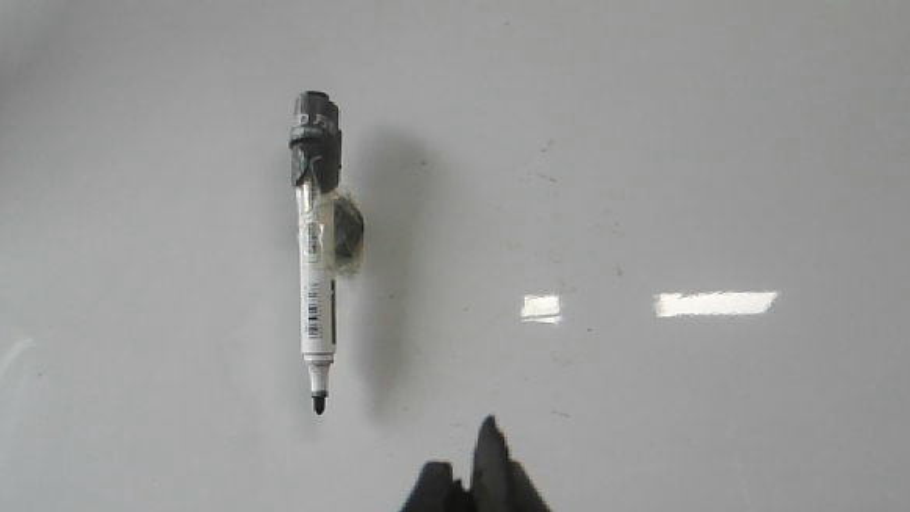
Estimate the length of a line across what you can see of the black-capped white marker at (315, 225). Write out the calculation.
Real size ≈ 13.6 cm
Edge pixels: (315, 91), (315, 411)
Size in the image = 411 - 91 = 320 px
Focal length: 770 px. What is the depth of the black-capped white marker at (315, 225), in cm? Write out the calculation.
Depth = focal length × real size / size in the image = 770 × 13.6 / 320 = 32.7 cm
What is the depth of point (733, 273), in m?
0.354
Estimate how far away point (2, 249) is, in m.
0.356
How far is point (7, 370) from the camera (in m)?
0.353
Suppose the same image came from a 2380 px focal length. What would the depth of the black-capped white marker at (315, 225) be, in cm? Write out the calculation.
Depth = focal length × real size / size in the image = 2380 × 13.6 / 320 = 101.2 cm
